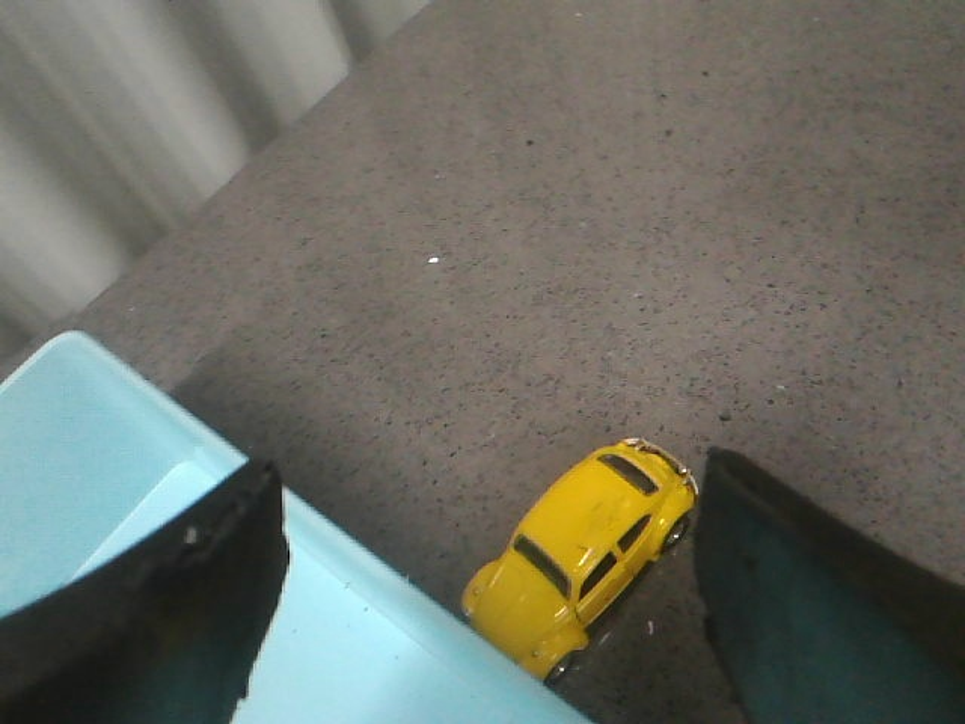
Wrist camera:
Ignoring sideways offset, the yellow beetle at pixel (605,521) is ahead of the fingertips along the gripper's axis by 140 mm.
I need to move sideways to line up with the yellow beetle at pixel (605,521), and the move is 48 mm to the right.
